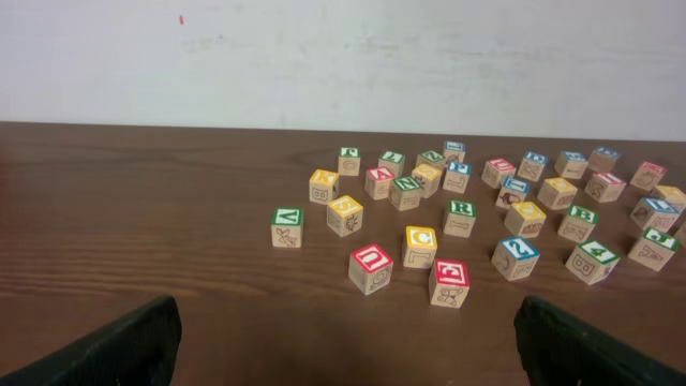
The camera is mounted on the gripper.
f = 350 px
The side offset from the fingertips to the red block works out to 3.7 inches right.
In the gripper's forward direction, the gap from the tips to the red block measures 6.7 inches.
